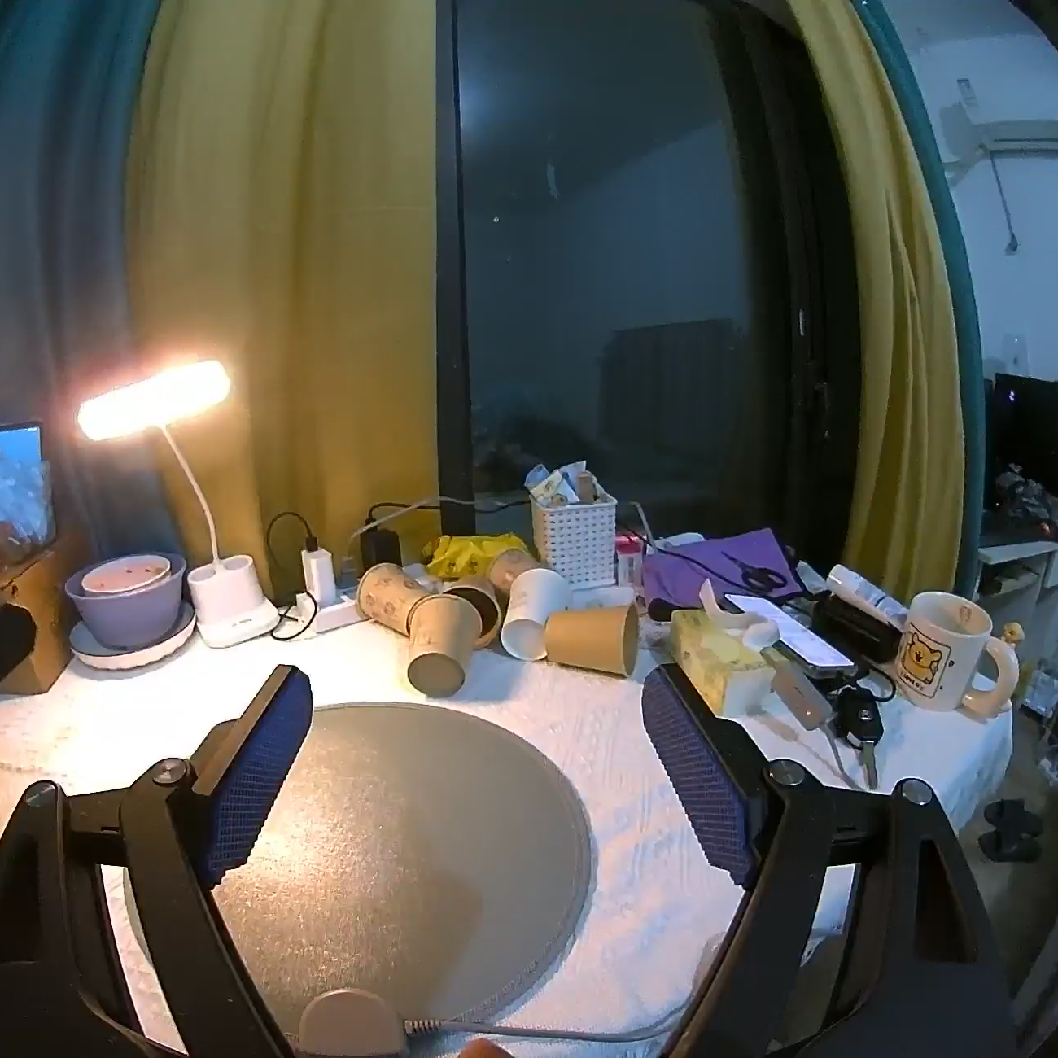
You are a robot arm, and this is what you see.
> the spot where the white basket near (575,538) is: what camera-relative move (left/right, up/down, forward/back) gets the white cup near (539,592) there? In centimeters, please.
6.1 right, then 5.4 up, then 12.0 forward
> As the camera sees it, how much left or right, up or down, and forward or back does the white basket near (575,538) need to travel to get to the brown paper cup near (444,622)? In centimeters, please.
15.4 left, then 7.5 down, then 17.1 back
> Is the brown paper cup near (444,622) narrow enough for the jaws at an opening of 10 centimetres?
Yes
